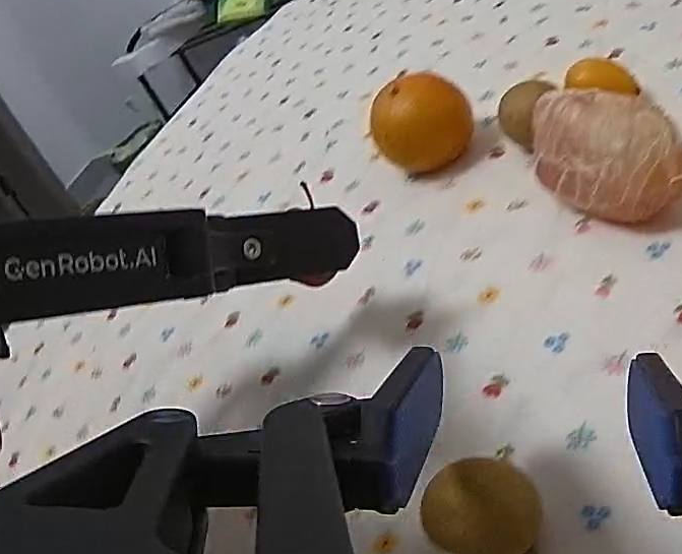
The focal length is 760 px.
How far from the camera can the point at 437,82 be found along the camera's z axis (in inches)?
11.62

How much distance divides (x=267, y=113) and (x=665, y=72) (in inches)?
9.89

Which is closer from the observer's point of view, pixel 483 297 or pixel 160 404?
pixel 483 297

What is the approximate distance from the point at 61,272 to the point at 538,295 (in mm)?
144

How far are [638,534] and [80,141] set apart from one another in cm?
296.7

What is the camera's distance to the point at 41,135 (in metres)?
2.816

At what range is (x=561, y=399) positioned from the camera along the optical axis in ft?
0.631

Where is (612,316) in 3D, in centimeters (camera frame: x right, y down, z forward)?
(7.5, 1.2, 20.3)

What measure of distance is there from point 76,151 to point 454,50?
9.016ft

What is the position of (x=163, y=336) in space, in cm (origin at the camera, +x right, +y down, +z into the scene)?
(-7.8, 2.7, 32.4)

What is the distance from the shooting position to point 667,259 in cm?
20.6

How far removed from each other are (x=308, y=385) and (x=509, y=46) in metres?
0.209

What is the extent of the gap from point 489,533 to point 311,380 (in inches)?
4.14

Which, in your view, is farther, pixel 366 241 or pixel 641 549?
pixel 366 241

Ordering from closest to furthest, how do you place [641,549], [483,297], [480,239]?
[641,549], [483,297], [480,239]

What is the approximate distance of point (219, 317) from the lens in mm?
311

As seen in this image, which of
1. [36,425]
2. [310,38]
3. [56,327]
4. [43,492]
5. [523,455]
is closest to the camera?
[43,492]

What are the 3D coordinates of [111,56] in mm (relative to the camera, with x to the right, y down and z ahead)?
(-826, -726, 2485)

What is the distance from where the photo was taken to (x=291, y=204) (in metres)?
0.352

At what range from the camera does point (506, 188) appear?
0.898 ft

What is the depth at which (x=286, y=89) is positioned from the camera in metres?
0.474

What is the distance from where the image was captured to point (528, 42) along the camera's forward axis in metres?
0.356

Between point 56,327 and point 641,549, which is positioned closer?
point 641,549
